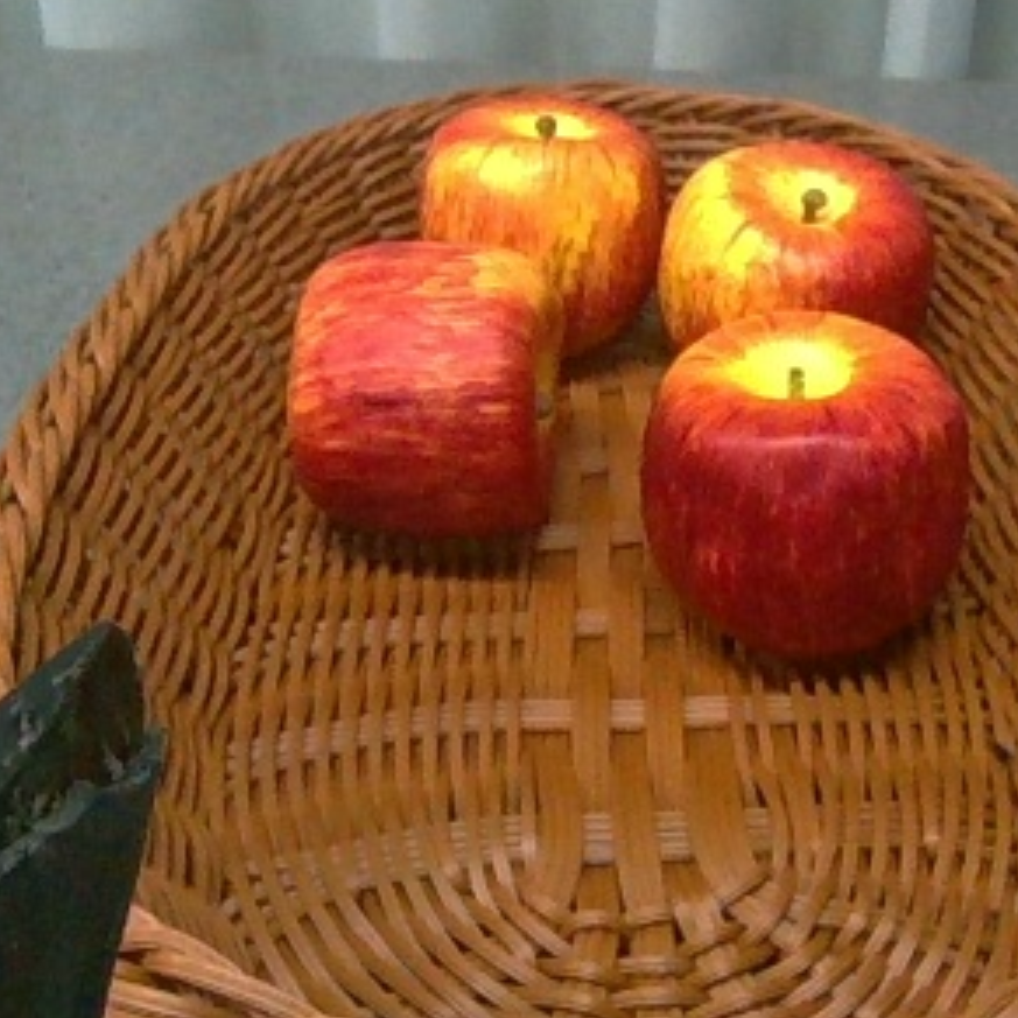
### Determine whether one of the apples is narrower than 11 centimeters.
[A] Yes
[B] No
A

